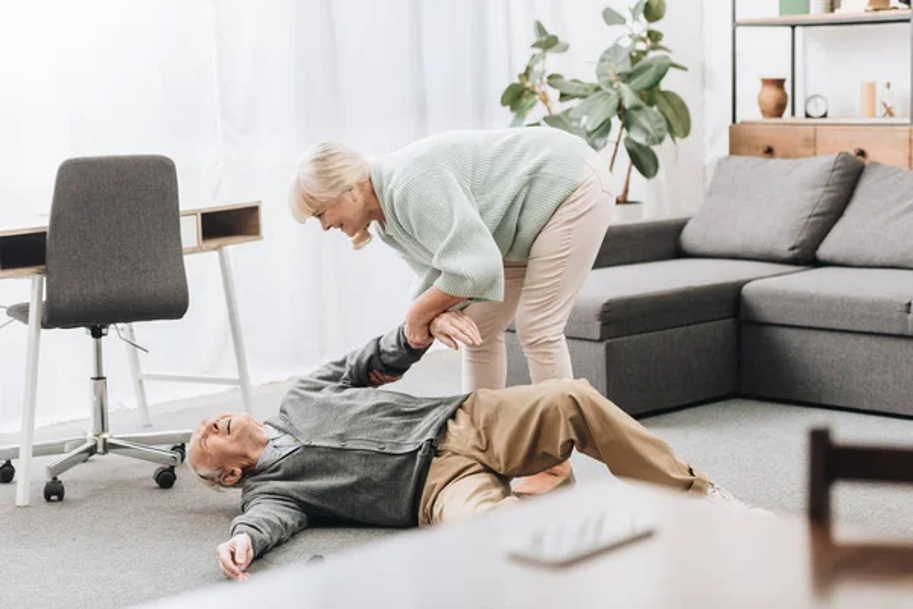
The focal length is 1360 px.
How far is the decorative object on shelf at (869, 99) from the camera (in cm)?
569.9
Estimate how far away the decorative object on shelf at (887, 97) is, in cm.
569.5
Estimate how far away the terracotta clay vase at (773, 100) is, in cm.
591.0
